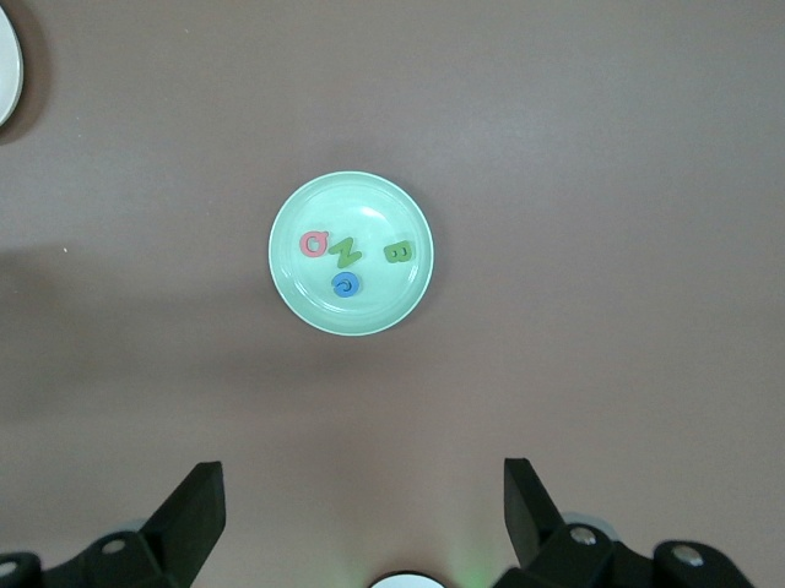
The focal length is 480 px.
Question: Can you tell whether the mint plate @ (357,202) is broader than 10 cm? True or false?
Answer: true

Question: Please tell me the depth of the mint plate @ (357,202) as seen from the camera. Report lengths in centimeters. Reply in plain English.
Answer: From where the picture was taken, the mint plate @ (357,202) is about 57.6 cm away.

